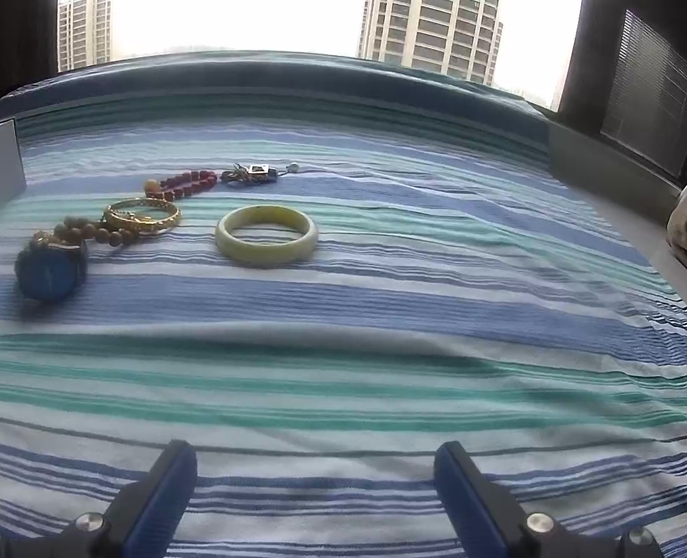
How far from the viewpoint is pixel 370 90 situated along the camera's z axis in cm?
65.9

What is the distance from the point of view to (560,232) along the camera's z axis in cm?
42.9

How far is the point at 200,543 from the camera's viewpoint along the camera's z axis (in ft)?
0.350

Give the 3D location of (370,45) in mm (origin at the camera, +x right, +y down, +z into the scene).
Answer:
(70, -537, 760)

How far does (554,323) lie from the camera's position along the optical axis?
25.8cm

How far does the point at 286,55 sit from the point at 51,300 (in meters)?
0.685

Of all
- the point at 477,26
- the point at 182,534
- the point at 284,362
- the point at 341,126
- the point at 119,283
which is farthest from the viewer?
the point at 477,26

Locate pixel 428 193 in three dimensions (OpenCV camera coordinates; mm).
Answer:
(100, -102, 435)

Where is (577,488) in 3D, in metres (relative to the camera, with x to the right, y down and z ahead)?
(0.120, 0.098, 0.144)

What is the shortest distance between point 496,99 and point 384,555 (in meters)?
0.814

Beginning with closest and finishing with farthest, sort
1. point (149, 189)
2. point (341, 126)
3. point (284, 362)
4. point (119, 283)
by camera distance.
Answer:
point (284, 362) → point (119, 283) → point (149, 189) → point (341, 126)

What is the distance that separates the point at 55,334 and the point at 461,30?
0.957m

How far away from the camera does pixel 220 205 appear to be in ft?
1.103

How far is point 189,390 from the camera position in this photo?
0.542ft

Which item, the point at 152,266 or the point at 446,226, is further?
the point at 446,226

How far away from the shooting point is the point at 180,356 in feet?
0.595

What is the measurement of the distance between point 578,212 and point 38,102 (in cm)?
104.5

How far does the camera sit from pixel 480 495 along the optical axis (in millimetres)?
78

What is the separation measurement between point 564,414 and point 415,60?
2.756 ft

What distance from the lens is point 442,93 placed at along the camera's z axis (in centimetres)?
67.0

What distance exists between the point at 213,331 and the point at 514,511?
16.6 centimetres

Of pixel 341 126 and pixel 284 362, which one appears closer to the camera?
pixel 284 362

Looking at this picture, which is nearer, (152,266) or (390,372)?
(390,372)
